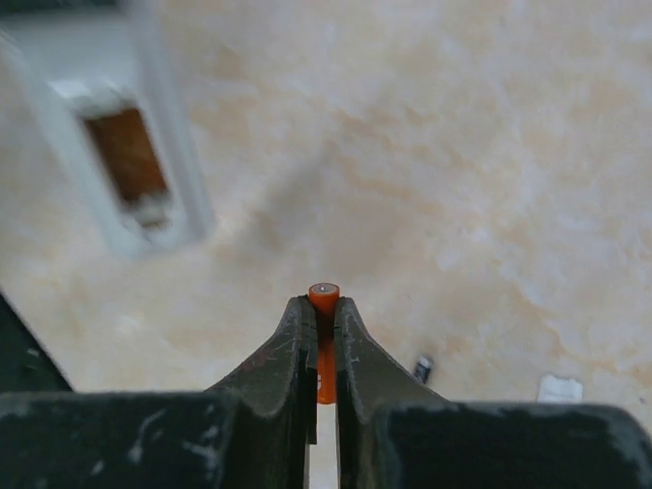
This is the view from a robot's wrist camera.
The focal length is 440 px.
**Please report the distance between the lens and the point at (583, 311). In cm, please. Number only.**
26.4

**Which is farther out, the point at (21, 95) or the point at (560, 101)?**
point at (21, 95)

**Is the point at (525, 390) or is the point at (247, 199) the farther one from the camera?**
point at (247, 199)

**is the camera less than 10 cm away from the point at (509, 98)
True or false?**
False

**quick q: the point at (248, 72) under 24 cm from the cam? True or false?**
False

